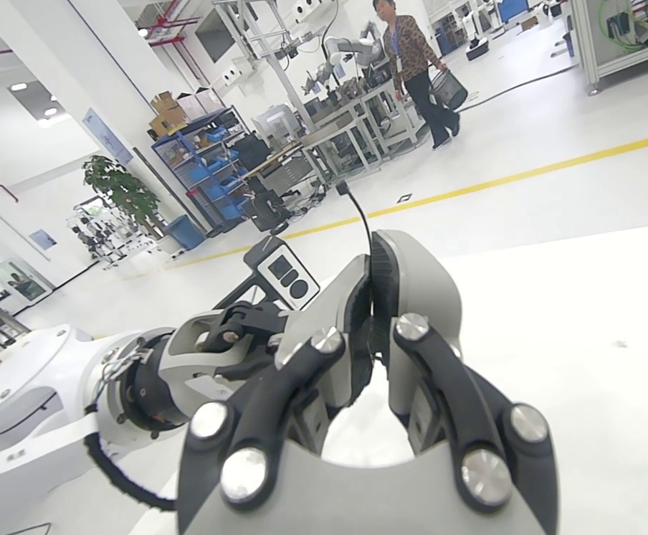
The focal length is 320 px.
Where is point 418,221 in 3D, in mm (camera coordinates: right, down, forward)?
(681, -331, 2171)

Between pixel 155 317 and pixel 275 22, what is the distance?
391.3 cm

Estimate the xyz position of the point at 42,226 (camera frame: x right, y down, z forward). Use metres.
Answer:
(-4.464, -0.697, 5.930)

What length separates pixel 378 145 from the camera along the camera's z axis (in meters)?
3.854

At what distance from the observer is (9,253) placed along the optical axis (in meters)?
5.753

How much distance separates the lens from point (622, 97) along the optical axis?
1.906m

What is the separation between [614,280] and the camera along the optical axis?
0.320 m

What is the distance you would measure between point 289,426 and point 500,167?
99.86 inches

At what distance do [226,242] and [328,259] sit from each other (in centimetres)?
244.4

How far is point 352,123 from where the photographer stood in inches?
137.91

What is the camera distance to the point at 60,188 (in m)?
5.974

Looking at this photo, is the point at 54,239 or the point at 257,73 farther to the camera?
the point at 54,239

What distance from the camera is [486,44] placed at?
4578 mm

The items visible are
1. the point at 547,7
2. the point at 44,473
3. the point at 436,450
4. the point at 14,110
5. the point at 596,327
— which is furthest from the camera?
the point at 14,110

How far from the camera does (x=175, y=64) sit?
628.7 cm

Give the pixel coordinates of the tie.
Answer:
(364, 221)

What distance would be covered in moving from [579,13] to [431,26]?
3339 mm

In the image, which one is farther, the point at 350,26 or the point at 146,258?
the point at 146,258
